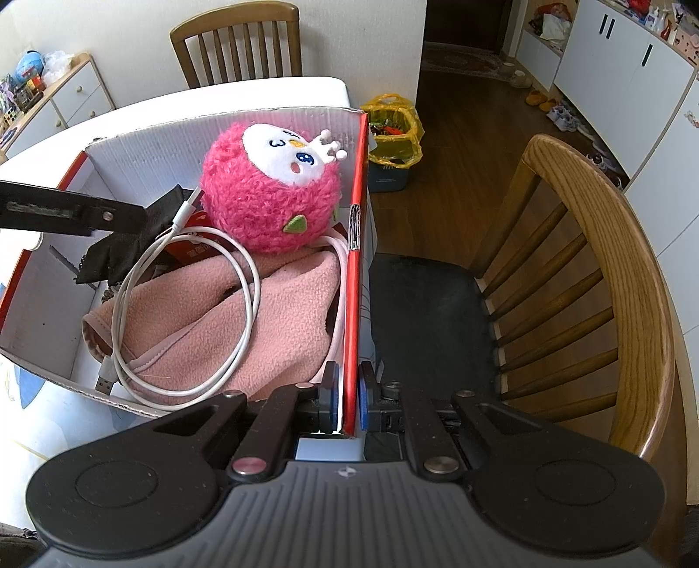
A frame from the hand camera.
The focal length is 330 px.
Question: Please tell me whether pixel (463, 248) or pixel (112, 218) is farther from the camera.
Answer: Pixel (463, 248)

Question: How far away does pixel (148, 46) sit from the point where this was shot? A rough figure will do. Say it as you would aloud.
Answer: Seven hundred seventy-nine millimetres

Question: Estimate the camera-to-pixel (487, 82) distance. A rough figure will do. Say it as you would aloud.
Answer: One thousand eight hundred two millimetres

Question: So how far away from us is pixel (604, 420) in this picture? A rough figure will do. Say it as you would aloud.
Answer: Seven hundred seventy-six millimetres

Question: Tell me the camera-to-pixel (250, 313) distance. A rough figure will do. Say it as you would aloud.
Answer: One hundred ninety-five millimetres

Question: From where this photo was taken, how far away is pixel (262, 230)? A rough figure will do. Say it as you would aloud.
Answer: One hundred eighty-six millimetres

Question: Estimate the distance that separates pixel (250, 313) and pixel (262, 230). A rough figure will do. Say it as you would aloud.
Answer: Fifty-two millimetres

